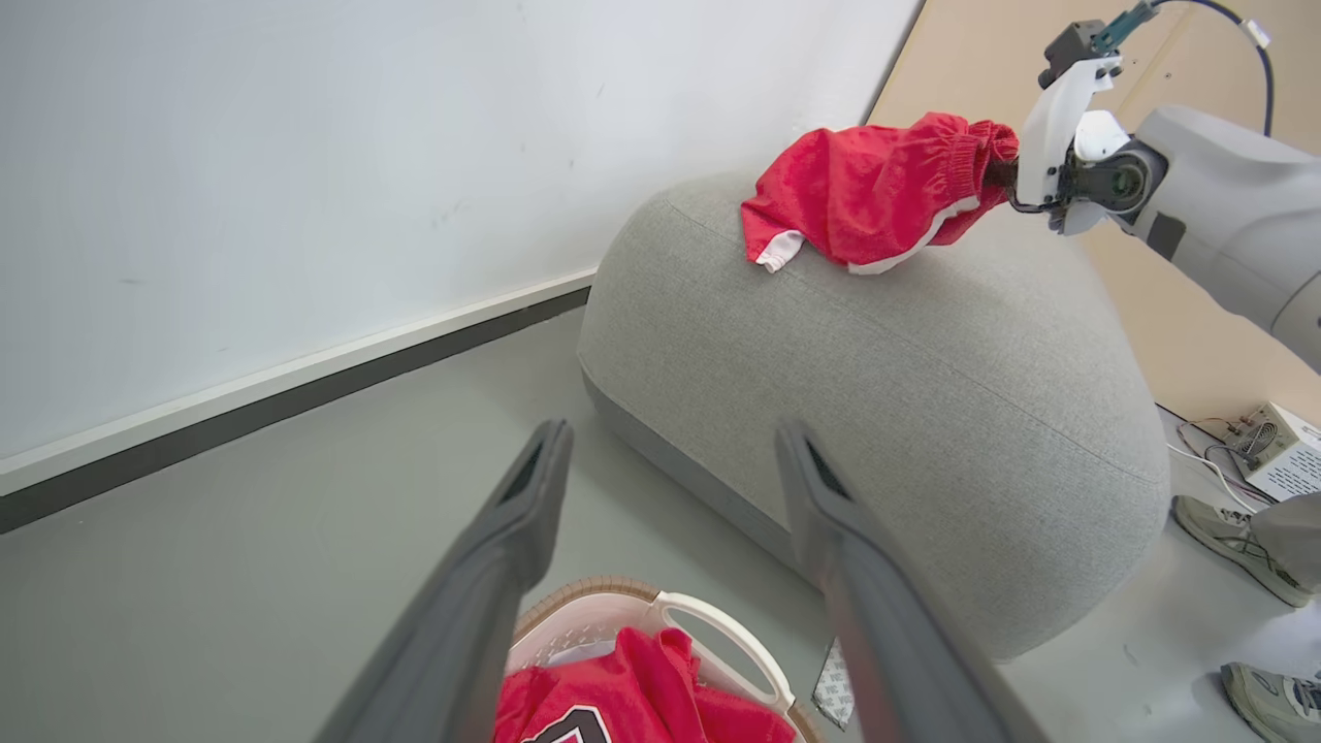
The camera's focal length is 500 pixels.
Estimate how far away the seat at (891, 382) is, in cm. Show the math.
Actual size ≈ 53.5 cm
Edge pixels: (606, 256), (1165, 504)
Size in pixels = √((1165 - 606)² + (504 - 256)²) = 612 px
Depth = focal length · actual size / size in pixels = 500 · 53.5 / 612 = 43.7 cm
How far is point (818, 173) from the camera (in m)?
0.441
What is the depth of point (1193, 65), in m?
1.019
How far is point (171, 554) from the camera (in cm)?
41.8
